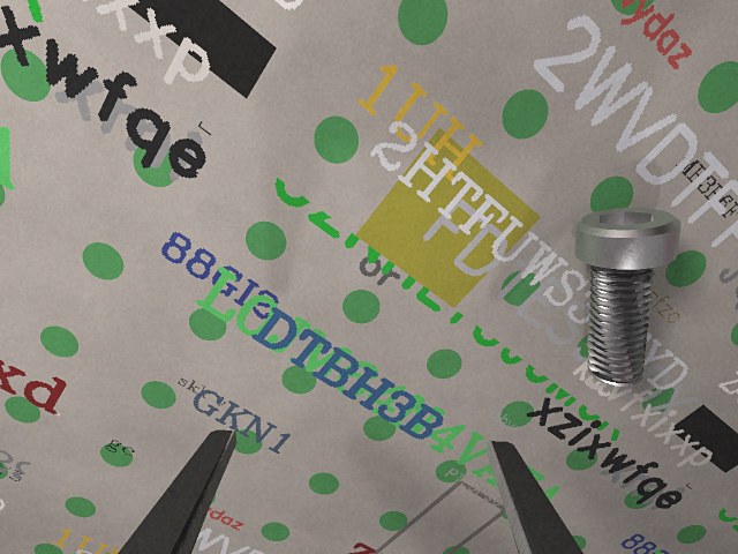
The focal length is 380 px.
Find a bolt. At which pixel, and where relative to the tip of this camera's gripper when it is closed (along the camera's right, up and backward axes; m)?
(623,289), offset (0.093, 0.050, -0.010)

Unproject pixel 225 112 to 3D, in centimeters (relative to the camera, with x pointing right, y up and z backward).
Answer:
(-5.1, 5.8, -13.4)

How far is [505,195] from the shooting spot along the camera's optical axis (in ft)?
0.477

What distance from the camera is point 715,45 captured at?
0.127 meters

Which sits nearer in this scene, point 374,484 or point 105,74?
point 105,74

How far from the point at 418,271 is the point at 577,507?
171 mm

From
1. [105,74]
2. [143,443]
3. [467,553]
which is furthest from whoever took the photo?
[467,553]

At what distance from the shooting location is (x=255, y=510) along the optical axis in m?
0.210

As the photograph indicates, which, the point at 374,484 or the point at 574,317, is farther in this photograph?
the point at 374,484

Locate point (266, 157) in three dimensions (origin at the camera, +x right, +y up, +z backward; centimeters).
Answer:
(-3.8, 4.4, -14.0)

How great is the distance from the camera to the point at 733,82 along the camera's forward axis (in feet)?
0.430

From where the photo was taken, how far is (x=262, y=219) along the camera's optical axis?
0.488ft

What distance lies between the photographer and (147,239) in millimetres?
151

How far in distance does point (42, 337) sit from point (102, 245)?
0.057 metres

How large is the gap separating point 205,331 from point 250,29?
0.391 feet

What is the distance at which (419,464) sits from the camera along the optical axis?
19.8 centimetres

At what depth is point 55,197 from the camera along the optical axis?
0.145 metres

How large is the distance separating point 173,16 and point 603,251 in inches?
6.41
